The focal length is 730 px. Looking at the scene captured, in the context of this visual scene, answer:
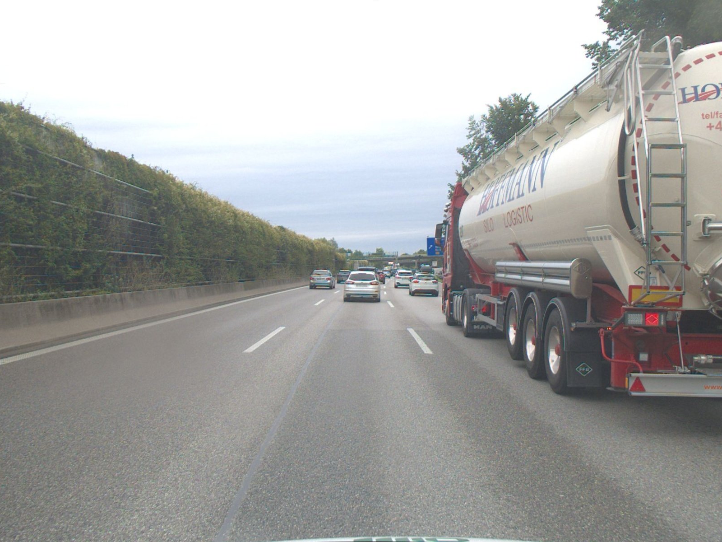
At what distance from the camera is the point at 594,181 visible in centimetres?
793

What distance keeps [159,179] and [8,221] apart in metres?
11.5

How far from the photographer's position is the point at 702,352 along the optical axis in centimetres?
646

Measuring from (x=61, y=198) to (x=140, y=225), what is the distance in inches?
247

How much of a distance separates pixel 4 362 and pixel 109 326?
6.22m

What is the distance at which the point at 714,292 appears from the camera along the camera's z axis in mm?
6482

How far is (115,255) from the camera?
21073 mm

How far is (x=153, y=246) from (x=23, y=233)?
1004 cm

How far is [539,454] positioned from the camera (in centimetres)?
617

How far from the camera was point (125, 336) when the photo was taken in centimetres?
1623

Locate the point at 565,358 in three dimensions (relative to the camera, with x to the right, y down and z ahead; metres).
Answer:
(2.60, 1.05, 9.21)

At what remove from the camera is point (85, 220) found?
18730mm

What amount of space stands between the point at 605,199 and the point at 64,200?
45.3 feet

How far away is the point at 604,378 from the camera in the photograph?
311 inches

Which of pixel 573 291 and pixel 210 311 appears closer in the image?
pixel 573 291

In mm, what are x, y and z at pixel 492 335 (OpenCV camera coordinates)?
(2846, 1341, 15792)

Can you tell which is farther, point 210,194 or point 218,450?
point 210,194

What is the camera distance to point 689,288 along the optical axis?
6.46 metres

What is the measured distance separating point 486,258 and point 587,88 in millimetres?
8285

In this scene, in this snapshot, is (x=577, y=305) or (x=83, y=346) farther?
(x=83, y=346)

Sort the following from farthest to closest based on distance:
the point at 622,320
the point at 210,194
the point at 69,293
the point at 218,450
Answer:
the point at 210,194 → the point at 69,293 → the point at 622,320 → the point at 218,450

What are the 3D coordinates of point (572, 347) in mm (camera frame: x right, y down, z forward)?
(2539, 871, 8690)

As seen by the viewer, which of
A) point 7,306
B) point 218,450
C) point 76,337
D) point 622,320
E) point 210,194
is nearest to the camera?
point 218,450
